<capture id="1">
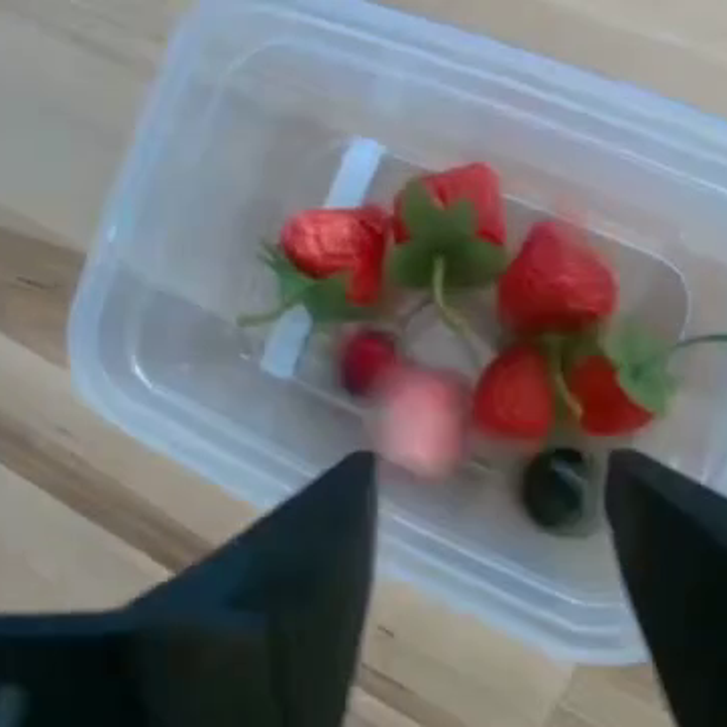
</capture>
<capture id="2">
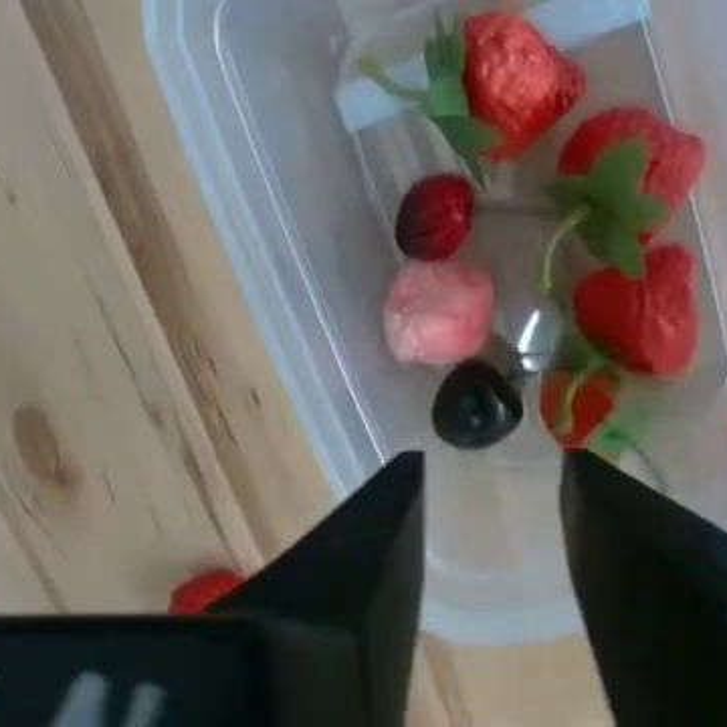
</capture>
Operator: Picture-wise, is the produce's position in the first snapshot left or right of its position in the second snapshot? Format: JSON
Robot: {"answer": "right"}
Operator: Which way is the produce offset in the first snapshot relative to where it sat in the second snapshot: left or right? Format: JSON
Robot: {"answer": "right"}
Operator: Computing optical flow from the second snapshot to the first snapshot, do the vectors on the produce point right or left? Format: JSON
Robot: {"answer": "right"}
